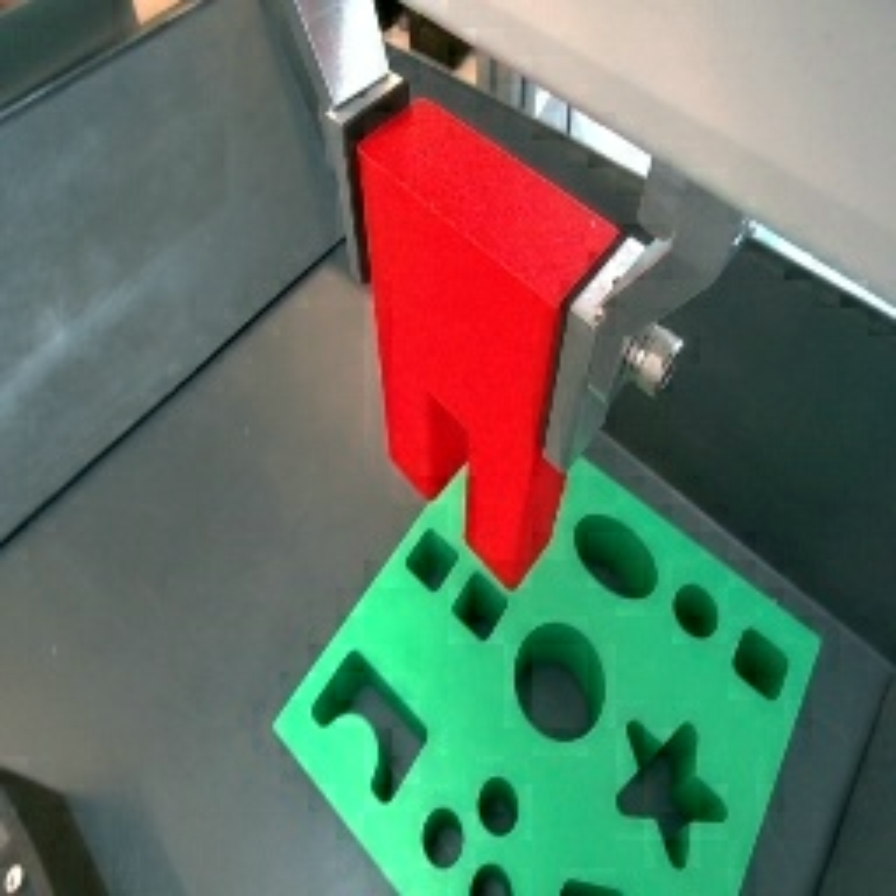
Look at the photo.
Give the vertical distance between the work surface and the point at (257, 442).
Measured up from the work surface, the point at (257, 442) is at 0.0 centimetres.
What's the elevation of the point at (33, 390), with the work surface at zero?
Measured up from the work surface, the point at (33, 390) is at 4.8 centimetres.
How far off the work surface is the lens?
The camera is 37.0 centimetres above the work surface.
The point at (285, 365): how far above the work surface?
Relative to the work surface, the height of the point at (285, 365) is 0.0 centimetres.
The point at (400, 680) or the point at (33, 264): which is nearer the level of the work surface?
Of the point at (400, 680) and the point at (33, 264), the point at (400, 680) is lower.
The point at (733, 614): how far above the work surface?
Measured up from the work surface, the point at (733, 614) is at 5.0 centimetres.
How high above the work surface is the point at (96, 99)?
Measured up from the work surface, the point at (96, 99) is at 13.8 centimetres.
